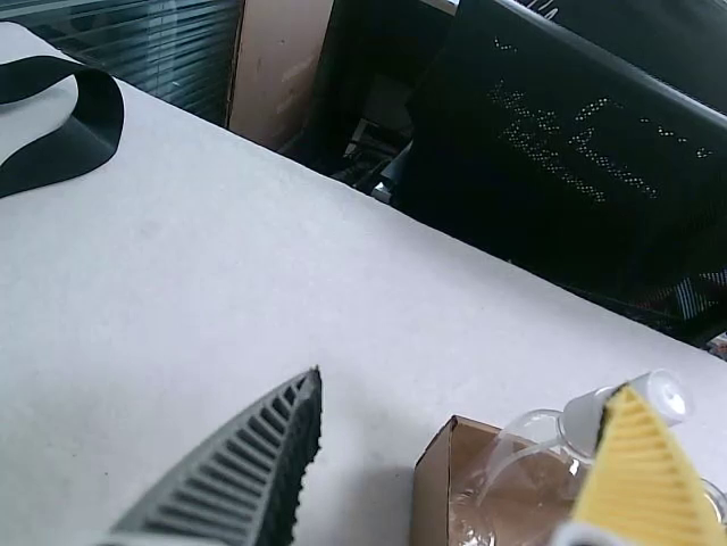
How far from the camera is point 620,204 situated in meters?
0.557

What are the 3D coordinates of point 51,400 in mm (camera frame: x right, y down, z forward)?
(-160, 65, 264)

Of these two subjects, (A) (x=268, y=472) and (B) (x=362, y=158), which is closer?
(A) (x=268, y=472)

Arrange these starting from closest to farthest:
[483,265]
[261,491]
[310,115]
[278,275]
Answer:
1. [261,491]
2. [278,275]
3. [483,265]
4. [310,115]

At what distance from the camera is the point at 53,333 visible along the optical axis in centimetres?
29.2

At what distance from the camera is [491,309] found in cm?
44.0

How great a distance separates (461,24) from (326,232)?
0.838ft

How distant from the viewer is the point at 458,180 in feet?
2.123

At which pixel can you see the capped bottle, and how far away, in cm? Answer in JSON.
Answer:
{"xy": [534, 449], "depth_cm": 21.1}

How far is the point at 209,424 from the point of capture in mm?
280

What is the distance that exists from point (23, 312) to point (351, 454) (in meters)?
0.206

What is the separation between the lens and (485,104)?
554mm

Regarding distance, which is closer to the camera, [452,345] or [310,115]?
[452,345]

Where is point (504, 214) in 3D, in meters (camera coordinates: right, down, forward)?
(0.177, -0.076, 0.645)

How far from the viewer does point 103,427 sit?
263mm

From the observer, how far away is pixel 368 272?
422 mm

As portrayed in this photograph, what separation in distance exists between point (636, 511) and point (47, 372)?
28.6cm

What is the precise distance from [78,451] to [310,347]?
5.67 inches
